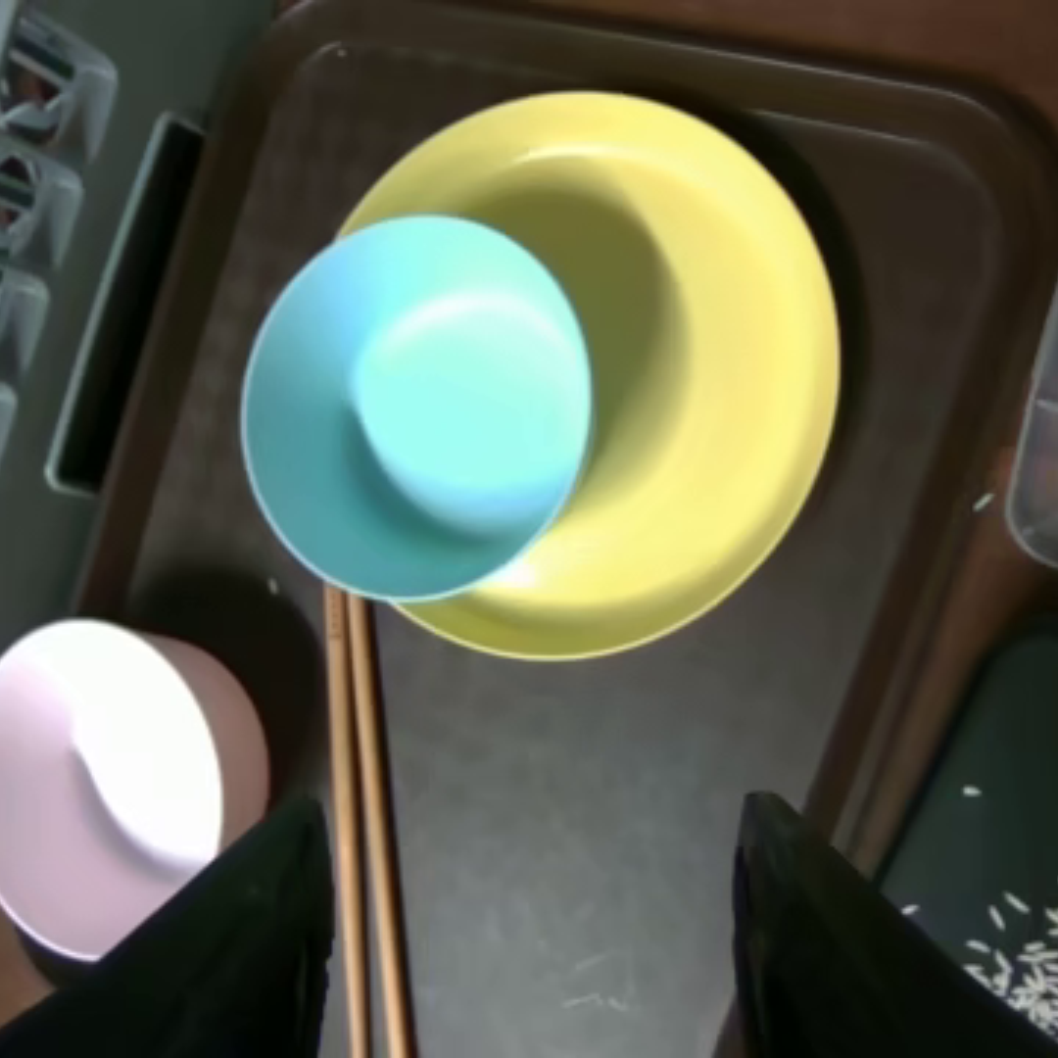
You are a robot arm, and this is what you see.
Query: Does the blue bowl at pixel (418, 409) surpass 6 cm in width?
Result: yep
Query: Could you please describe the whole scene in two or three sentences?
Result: A dark brown tray holds a yellow plate, a light blue bowl partly overlapping it, and a pair of wooden chopsticks, with a pink bowl at the left. Around the tray are a grey-green item with clear plastic pieces at the upper left, and a dark surface with white rice-like grains at the lower right. Two dark gripper fingers reach in from the bottom of the view.
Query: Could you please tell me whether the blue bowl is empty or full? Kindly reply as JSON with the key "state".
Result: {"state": "empty"}
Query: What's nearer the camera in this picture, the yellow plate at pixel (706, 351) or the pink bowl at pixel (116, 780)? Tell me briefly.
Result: The yellow plate.
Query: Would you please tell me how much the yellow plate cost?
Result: Sorry, the photo can't show its price.
